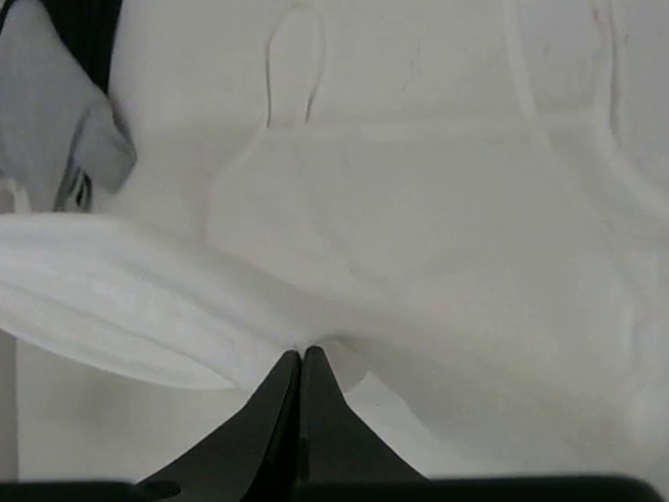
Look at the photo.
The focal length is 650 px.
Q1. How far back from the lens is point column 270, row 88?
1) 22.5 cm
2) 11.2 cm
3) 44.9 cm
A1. 3)

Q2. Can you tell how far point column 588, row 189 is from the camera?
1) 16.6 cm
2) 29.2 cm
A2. 2)

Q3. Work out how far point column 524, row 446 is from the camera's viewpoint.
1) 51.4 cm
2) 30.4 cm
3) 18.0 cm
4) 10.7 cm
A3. 2)

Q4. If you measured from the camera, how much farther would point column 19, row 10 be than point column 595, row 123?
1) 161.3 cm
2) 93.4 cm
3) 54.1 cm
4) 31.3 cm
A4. 4)

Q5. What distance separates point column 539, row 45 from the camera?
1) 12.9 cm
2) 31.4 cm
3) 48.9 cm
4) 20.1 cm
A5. 2)

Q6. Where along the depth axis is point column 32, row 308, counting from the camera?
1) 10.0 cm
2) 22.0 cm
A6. 2)

